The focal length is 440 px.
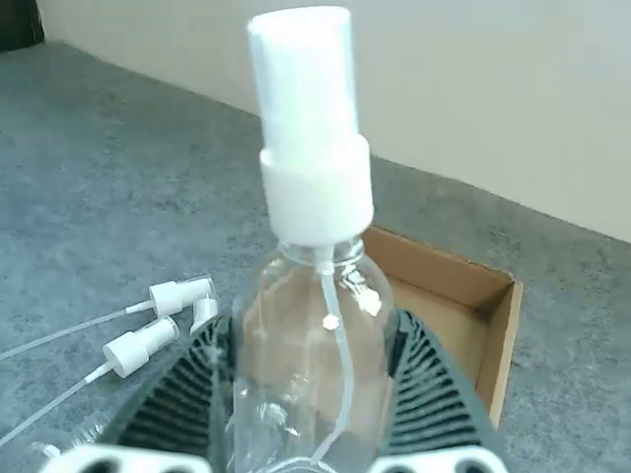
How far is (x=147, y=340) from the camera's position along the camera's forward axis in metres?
0.272

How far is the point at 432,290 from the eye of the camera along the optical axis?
1.130 ft

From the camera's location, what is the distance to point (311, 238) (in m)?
0.092

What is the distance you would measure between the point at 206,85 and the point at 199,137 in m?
0.112

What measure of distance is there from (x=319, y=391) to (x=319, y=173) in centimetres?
5.5

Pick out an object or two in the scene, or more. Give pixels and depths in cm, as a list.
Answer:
- cardboard box [498, 326]: 29.4 cm

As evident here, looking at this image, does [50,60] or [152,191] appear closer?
[152,191]

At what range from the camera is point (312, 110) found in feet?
0.262

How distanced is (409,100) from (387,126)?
0.038 m

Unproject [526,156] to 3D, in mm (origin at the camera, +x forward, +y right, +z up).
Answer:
(434, 195, 79)

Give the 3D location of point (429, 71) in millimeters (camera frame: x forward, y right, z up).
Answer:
(434, 100, 162)

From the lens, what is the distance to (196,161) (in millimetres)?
457

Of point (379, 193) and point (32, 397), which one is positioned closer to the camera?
point (32, 397)

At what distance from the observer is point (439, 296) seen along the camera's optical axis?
1.130 feet

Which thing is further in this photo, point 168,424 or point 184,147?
point 184,147

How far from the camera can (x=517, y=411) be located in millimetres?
280

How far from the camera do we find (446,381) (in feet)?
0.310

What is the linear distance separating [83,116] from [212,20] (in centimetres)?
18.3
